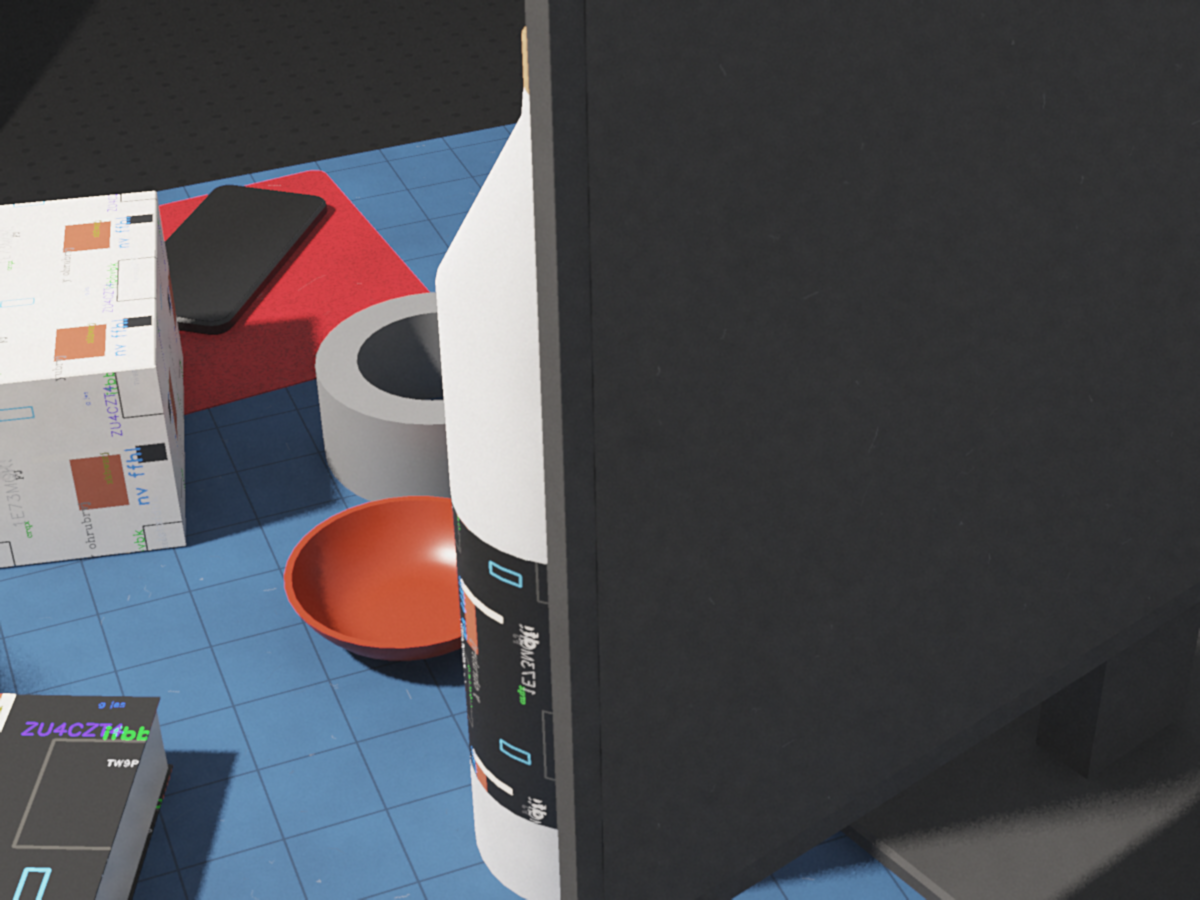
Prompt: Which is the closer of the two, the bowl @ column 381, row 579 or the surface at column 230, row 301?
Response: The bowl @ column 381, row 579 is the nearer one.

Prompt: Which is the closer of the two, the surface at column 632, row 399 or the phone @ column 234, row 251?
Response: The surface at column 632, row 399 is the nearer one.

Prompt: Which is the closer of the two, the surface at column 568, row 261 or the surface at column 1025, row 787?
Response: The surface at column 568, row 261 is the nearer one.

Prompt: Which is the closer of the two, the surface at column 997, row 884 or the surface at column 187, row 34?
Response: The surface at column 997, row 884 is the nearer one.

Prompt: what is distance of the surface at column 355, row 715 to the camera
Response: The depth is 79.6 cm.

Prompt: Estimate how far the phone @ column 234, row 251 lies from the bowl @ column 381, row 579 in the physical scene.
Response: About 29.6 cm, straight-line.

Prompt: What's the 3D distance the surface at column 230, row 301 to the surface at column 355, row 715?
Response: ~31.9 cm

